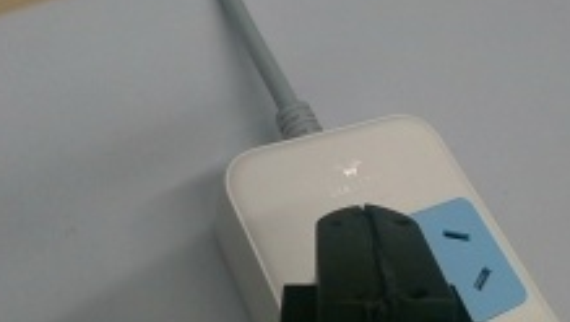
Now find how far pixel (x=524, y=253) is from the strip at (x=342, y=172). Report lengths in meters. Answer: 0.080
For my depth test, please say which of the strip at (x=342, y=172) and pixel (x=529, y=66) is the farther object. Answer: pixel (x=529, y=66)
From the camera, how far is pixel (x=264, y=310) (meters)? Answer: 0.143
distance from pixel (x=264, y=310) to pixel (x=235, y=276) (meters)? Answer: 0.018
